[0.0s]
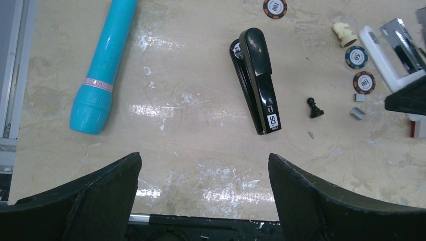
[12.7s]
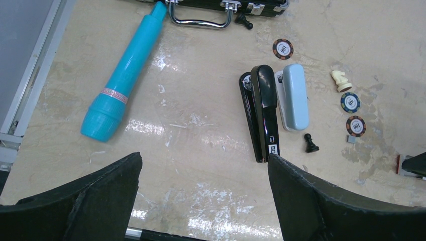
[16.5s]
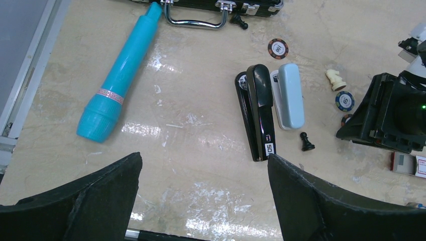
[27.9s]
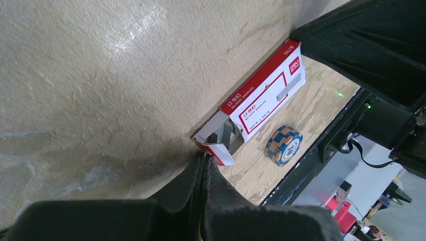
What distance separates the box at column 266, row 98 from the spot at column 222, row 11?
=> About 6.4 centimeters.
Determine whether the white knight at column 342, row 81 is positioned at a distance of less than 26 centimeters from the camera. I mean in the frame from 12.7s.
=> No.
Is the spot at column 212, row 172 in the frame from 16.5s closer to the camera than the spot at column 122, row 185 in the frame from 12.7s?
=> No.
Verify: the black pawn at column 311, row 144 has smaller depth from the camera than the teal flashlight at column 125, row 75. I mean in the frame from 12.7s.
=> No.
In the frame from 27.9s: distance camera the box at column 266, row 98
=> About 14.5 centimeters.
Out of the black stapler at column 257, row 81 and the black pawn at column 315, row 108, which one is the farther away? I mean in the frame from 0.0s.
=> The black pawn.
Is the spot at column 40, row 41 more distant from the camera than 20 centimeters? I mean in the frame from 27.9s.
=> No.
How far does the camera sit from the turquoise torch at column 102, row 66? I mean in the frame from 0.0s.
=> About 28.3 centimeters.
